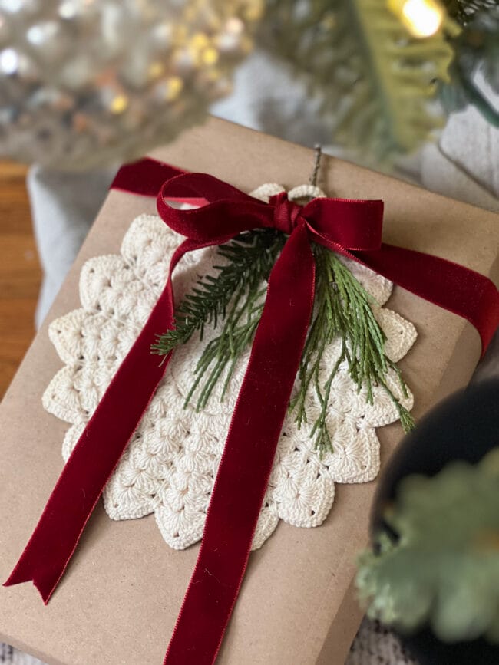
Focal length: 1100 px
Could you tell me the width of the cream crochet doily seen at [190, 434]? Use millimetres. 200mm
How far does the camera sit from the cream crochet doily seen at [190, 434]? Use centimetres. 60.6cm
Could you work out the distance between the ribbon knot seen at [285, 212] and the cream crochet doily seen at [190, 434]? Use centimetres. 13.5cm
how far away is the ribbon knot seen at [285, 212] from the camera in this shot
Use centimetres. 61.8cm
